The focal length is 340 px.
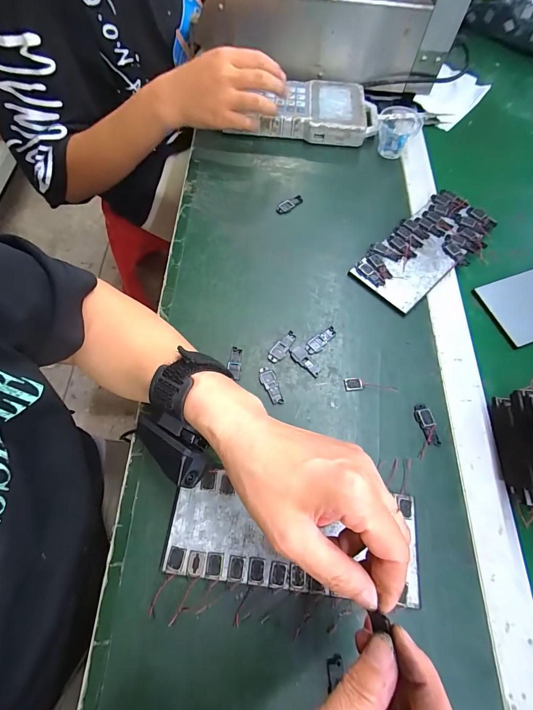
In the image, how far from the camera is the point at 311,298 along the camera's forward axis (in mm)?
381

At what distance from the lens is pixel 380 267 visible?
38.9 cm

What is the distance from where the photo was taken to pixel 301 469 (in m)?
0.187

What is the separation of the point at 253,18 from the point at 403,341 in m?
0.485

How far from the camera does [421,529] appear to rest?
28.7 centimetres

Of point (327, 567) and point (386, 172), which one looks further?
point (386, 172)

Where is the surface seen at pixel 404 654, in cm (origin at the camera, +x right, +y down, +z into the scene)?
(6.9, 15.1, 17.0)

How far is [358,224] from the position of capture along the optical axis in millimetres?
435

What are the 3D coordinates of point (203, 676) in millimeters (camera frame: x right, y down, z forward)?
(-46, 234, 245)

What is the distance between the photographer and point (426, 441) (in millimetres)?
319

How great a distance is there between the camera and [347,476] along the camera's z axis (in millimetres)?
179

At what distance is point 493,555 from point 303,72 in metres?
0.658

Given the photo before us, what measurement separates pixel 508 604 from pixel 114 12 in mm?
839

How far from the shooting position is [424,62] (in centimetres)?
48.6

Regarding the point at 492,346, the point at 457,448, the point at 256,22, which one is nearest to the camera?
the point at 457,448

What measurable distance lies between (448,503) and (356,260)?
0.271 metres

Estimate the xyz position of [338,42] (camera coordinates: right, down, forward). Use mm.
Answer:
(103, -444, 479)

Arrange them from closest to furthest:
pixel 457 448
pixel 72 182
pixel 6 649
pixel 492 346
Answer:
pixel 6 649
pixel 457 448
pixel 492 346
pixel 72 182

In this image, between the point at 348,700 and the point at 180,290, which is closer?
the point at 348,700

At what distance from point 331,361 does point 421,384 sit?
9.4 centimetres

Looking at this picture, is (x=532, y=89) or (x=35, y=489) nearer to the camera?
(x=35, y=489)

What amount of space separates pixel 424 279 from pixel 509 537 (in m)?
0.264

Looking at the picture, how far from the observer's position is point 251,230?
42.2 cm
